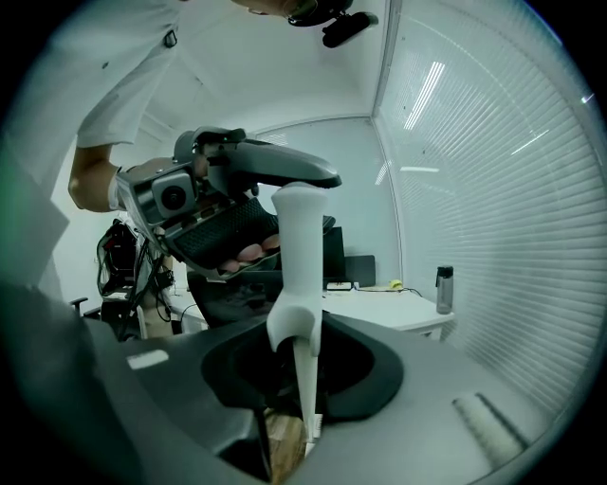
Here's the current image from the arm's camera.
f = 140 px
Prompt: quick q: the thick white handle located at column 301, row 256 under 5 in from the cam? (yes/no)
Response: yes

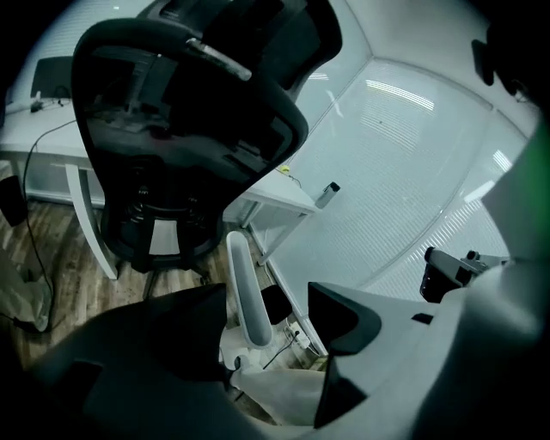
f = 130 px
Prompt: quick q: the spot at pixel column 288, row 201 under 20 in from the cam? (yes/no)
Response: no

